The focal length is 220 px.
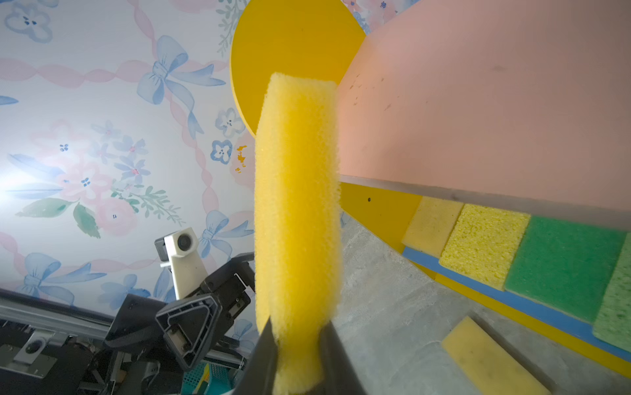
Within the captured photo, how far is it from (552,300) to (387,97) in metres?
0.262

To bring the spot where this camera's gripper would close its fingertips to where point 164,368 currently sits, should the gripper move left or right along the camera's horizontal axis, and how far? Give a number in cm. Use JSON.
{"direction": "left", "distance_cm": 18.9}

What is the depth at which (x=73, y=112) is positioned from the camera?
0.462 meters

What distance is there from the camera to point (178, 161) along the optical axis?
559 millimetres

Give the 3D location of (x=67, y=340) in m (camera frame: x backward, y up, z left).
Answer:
(-0.563, -0.343, 0.592)

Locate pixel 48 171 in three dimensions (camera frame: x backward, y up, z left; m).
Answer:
(-0.472, 0.053, 0.535)

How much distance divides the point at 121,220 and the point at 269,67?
538 mm

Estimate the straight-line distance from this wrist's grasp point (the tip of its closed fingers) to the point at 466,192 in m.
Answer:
0.098

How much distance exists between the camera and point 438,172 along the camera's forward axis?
12.2 cm

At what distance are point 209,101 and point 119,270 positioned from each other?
0.475m

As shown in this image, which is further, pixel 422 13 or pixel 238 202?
pixel 238 202

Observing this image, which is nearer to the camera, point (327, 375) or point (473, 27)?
point (327, 375)

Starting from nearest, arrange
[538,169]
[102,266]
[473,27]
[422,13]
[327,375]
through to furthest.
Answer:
1. [327,375]
2. [538,169]
3. [473,27]
4. [422,13]
5. [102,266]

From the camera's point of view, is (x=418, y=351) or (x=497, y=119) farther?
(x=418, y=351)

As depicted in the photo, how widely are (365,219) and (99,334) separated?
0.743m

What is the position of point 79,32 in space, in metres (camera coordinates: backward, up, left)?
(-0.437, 0.308, 0.434)

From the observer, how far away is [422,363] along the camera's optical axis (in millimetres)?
419

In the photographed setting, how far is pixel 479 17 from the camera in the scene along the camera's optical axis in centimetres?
15.2

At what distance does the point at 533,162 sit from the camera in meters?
0.091

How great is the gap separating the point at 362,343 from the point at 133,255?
0.616 meters

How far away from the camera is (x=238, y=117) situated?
59.3 centimetres

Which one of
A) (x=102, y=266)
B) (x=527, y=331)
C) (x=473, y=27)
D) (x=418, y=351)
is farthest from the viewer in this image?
(x=102, y=266)

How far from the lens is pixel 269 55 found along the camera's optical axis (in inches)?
9.68

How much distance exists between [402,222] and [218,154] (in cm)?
47.3

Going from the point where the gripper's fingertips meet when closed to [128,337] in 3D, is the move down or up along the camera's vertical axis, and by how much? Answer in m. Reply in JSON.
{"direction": "down", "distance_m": 0.116}

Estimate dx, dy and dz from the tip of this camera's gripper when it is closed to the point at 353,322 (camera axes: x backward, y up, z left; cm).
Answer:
(-47.2, -25.0, -14.1)

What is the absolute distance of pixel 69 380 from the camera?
1.754 ft
